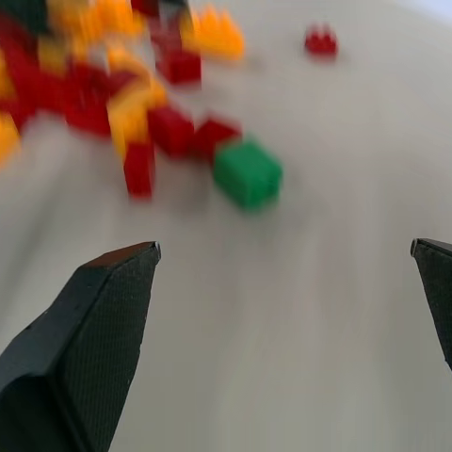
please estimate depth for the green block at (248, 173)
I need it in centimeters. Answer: 24.4 centimeters.
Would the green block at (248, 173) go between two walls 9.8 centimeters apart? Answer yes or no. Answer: Yes.
